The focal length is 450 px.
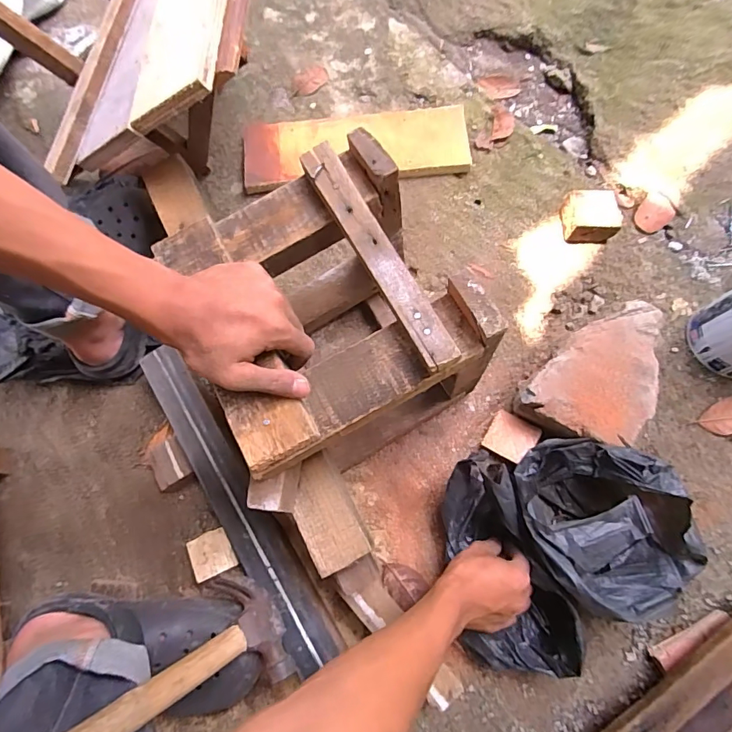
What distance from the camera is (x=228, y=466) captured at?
22.63 inches

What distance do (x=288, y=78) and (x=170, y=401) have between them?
1.942 feet

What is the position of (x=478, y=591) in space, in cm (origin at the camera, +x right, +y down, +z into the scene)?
(11.4, 22.8, 45.2)

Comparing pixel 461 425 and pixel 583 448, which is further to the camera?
pixel 461 425

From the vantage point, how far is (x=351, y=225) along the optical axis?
38.9cm

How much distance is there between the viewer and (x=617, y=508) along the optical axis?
47.4 cm

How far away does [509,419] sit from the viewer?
0.604 metres

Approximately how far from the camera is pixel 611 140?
2.398ft

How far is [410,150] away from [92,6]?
689 millimetres

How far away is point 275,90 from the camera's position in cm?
77.3

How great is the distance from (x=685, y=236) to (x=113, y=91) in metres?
0.808

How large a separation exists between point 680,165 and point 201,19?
70.8 cm

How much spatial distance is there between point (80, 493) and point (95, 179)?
1.591 ft

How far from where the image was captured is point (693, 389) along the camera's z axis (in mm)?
605

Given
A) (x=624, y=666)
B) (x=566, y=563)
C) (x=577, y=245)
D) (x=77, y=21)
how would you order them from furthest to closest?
(x=77, y=21)
(x=577, y=245)
(x=624, y=666)
(x=566, y=563)

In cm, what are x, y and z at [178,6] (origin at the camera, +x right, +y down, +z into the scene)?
(-21.2, -40.5, 50.5)

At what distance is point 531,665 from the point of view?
48.4 cm

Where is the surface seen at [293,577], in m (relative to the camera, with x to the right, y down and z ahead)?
(-0.086, 0.251, 0.533)

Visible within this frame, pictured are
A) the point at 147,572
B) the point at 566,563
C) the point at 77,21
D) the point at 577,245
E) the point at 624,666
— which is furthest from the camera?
the point at 77,21

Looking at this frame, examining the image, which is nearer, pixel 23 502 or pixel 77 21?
pixel 23 502

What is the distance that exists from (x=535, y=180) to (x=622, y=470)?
46.1cm

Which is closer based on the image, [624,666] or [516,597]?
[516,597]

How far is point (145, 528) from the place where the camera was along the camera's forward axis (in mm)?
600
